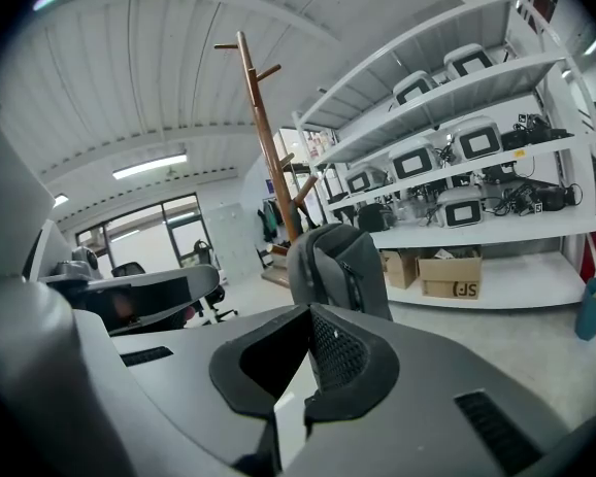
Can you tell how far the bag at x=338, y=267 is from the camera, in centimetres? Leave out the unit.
20.8
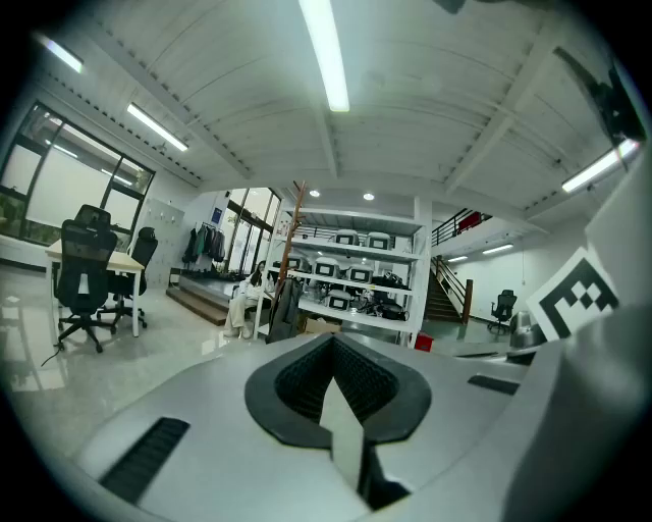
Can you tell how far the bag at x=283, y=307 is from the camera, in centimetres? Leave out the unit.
84.7
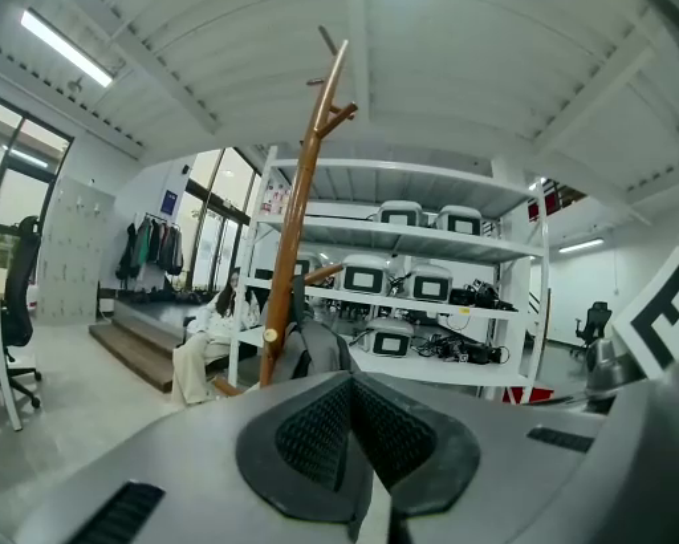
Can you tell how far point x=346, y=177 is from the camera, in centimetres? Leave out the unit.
136.6
